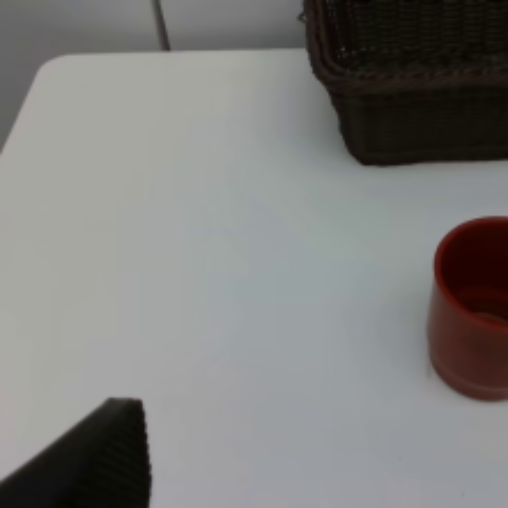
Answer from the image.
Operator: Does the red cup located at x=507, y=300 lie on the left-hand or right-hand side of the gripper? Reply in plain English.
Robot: Right, that's it.
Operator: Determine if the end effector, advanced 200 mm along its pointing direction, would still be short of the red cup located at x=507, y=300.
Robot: yes
